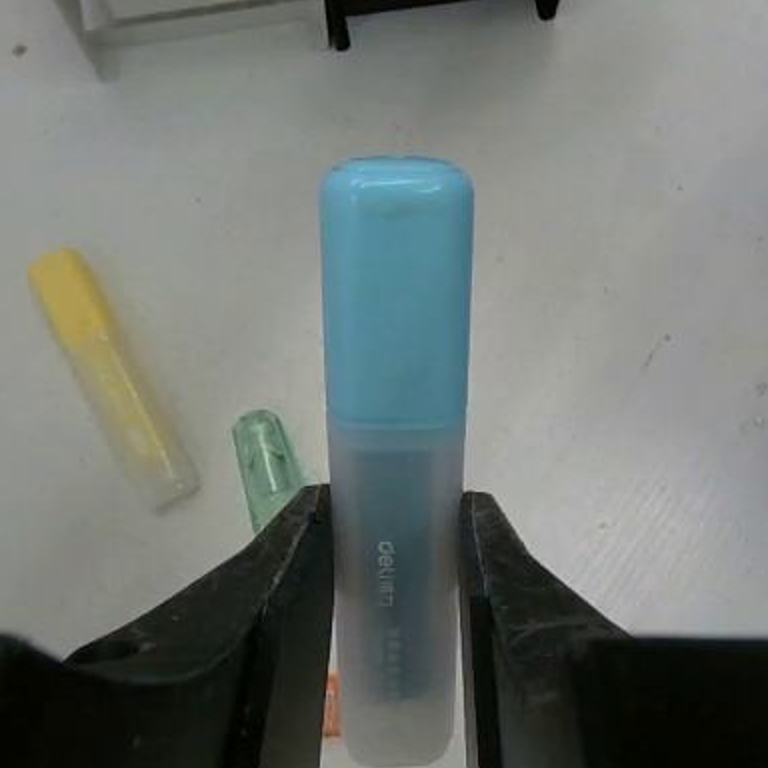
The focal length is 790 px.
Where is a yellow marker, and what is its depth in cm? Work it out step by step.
Pixel: (153, 459)
Opposite edges: (46, 257), (175, 501)
Span in pixels = √((175 − 46)² + (501 − 257)²) = 276 px
Real span ≈ 11.7 cm
Depth = focal length × real span / span in pixels = 790 × 11.7 / 276 = 33.5 cm
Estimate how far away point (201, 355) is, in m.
0.345
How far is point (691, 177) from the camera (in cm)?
37.0
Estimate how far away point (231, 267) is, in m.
0.352
